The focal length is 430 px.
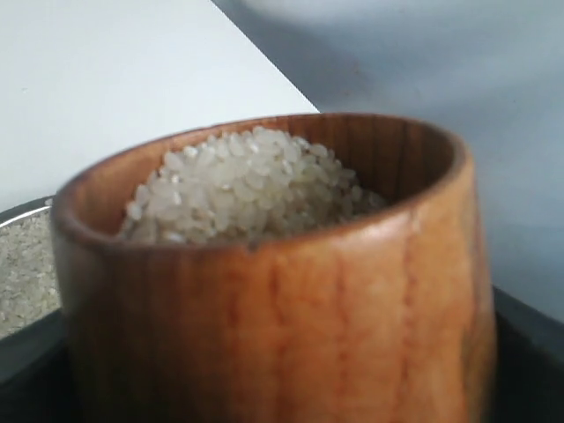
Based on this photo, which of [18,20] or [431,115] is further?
[431,115]

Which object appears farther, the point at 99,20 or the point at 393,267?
the point at 99,20

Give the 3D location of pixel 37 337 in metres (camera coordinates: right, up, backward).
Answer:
(-0.043, -0.025, -0.077)

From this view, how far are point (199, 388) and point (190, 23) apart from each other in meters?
0.48

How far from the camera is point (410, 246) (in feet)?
0.20

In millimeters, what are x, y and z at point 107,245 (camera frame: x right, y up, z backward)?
(-24, -7, -61)

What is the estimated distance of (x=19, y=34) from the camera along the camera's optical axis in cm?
37.4

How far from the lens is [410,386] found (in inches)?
2.56

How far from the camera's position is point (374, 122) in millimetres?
109

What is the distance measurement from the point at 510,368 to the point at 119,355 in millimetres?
67

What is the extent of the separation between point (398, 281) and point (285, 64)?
70.2cm

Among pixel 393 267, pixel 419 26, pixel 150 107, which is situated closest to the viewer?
pixel 393 267

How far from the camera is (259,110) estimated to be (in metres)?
0.43

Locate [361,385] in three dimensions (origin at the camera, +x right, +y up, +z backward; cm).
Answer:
(1.1, -2.7, -6.2)

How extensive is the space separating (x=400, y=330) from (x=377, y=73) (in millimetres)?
609

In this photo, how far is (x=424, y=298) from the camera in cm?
6.4

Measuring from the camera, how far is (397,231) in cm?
6.1

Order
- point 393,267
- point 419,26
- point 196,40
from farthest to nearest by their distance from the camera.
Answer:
point 419,26 > point 196,40 > point 393,267

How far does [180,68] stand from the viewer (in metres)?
0.42

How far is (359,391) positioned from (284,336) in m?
0.01

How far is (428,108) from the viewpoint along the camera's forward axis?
0.60m

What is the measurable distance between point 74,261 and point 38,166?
0.916ft
